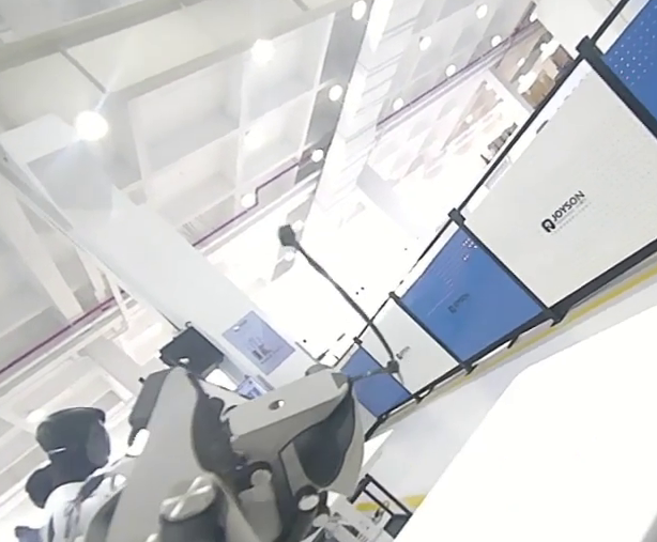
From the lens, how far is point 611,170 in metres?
2.257

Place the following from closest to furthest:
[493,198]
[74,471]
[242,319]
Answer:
[74,471], [493,198], [242,319]

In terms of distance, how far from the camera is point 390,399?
487.3cm

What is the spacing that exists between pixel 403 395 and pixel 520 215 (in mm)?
2444

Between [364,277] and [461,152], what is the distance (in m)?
2.527

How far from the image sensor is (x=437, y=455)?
8.991 ft

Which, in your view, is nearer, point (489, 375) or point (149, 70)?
point (489, 375)

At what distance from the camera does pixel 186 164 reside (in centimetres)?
729.8

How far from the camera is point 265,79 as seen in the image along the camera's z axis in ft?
23.731

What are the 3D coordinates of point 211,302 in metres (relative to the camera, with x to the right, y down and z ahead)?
(-1.149, 0.384, 5.683)

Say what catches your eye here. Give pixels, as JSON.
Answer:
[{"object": "held tie", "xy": [335, 290]}]

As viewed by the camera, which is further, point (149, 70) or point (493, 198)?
point (149, 70)

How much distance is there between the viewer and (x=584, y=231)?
8.270 ft

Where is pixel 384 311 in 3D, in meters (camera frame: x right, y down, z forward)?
(0.529, 0.361, 4.156)

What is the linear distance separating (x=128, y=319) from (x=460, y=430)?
17.830 feet

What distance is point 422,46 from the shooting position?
26.204 ft

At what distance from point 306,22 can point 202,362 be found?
14.170 ft

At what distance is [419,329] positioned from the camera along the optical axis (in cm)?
397.6
